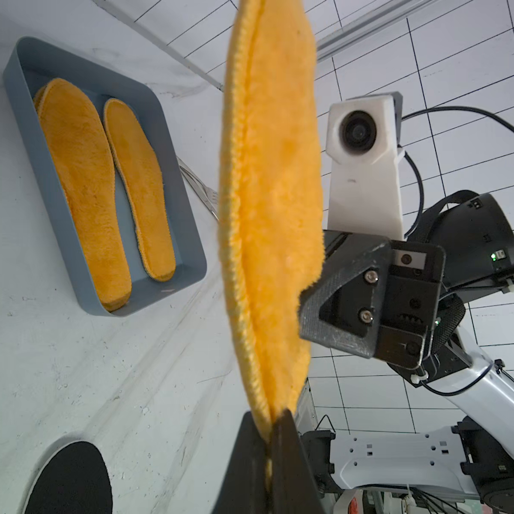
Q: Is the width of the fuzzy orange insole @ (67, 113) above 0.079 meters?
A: nope
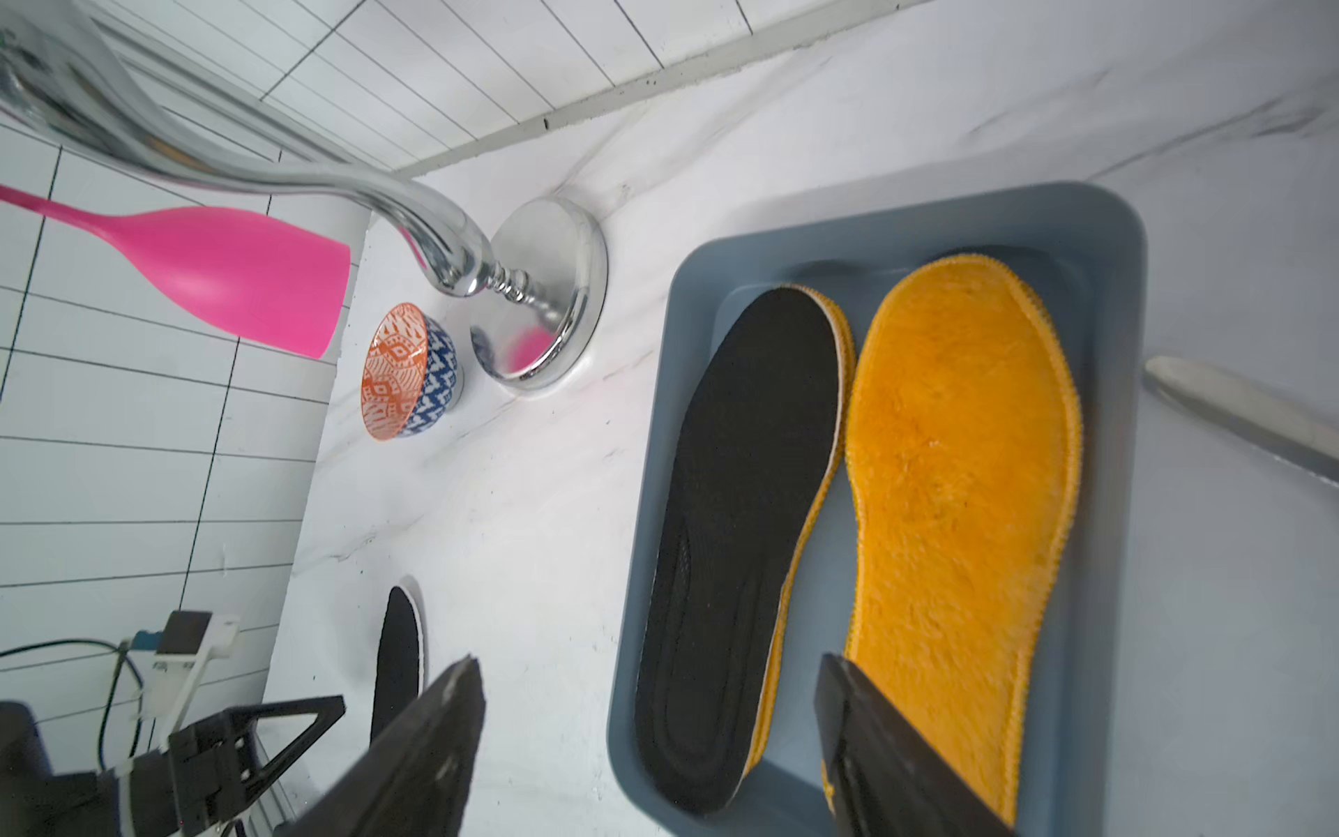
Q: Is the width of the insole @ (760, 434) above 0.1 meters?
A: nope
